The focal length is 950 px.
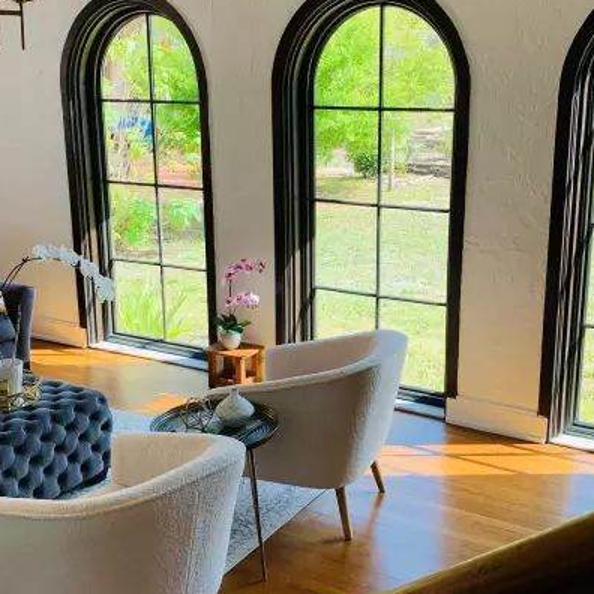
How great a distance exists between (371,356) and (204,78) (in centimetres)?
262

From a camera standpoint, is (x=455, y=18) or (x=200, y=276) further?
(x=200, y=276)

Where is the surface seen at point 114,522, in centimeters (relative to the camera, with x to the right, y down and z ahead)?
(-52, 65, 269)

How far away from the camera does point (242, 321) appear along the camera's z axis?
5997mm

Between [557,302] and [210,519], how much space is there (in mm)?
2633

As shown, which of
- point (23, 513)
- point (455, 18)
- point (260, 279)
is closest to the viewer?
point (23, 513)

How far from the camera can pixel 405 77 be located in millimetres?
5328

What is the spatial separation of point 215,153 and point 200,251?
2.37 feet

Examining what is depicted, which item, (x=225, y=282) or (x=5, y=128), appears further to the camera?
(x=5, y=128)

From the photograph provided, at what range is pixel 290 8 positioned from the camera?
215 inches

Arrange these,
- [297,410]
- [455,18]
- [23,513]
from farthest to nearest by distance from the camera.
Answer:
[455,18], [297,410], [23,513]

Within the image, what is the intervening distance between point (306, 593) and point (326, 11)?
3292 mm

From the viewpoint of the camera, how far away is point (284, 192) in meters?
5.71

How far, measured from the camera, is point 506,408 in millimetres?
5175

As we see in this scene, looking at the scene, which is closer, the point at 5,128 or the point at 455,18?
the point at 455,18

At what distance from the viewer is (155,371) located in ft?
20.6

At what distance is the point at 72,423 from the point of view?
14.2ft

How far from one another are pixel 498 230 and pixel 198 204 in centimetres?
212

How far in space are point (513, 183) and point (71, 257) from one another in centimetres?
227

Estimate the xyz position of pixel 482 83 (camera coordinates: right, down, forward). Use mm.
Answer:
(957, -1103, 4946)

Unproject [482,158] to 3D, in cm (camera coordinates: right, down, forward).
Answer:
(97, -73, 502)

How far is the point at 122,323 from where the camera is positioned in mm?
6893

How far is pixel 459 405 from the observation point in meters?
5.33
